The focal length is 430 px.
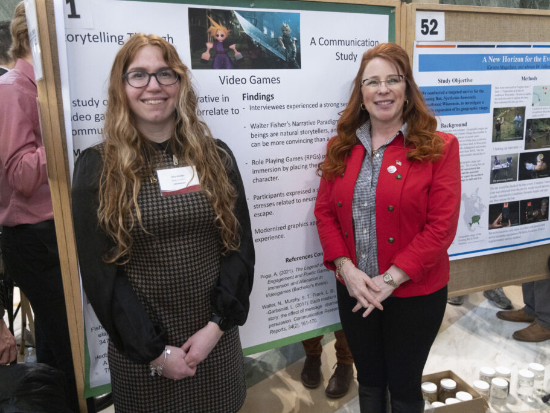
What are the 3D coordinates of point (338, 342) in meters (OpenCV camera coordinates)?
(0.38, 0.81, 2.59)

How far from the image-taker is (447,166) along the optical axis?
5.27 ft

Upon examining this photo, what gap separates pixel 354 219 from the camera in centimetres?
170

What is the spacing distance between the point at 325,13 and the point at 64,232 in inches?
54.7

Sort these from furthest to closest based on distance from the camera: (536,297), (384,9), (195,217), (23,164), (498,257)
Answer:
(536,297) → (498,257) → (384,9) → (23,164) → (195,217)

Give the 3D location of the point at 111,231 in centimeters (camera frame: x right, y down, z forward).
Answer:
(-47, 7, 124)

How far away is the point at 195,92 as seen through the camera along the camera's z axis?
65.4 inches

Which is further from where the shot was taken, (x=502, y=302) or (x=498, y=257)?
(x=502, y=302)

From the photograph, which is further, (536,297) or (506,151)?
(536,297)

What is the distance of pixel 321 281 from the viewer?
2112mm

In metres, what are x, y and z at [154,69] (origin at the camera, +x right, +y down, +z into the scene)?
(-0.36, -0.41, 1.29)

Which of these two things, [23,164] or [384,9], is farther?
[384,9]

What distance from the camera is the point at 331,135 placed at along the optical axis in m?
2.01

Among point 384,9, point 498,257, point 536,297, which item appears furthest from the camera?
point 536,297

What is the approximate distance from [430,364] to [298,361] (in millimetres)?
889

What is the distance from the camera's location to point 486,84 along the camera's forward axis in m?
2.23

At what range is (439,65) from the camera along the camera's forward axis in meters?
2.14

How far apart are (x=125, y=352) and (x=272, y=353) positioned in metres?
1.94

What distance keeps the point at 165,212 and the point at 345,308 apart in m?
0.93

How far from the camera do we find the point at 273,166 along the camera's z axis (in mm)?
1892

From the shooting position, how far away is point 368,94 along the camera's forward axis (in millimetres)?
1693

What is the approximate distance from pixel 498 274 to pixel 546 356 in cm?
101

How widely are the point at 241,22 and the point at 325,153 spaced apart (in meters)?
0.67
